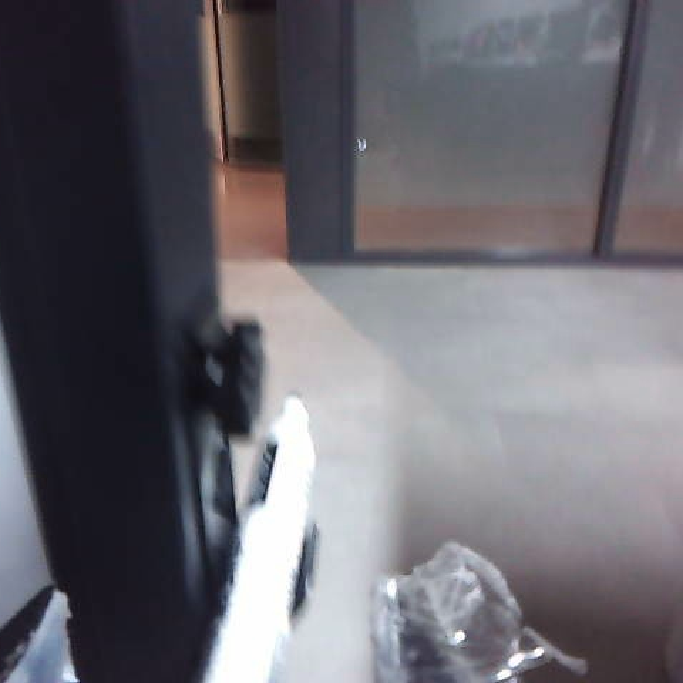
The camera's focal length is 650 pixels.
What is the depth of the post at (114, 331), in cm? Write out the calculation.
True span ≈ 3.6 cm
Opposite edges: (7, 352), (218, 312)
Apparent span = √((218 − 7)² + (352 − 312)²) = 215 px
Depth = focal length × true span / apparent span = 650 × 3.6 / 215 = 10.9 cm
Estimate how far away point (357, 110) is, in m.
2.662
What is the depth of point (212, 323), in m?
0.117
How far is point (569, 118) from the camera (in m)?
2.569
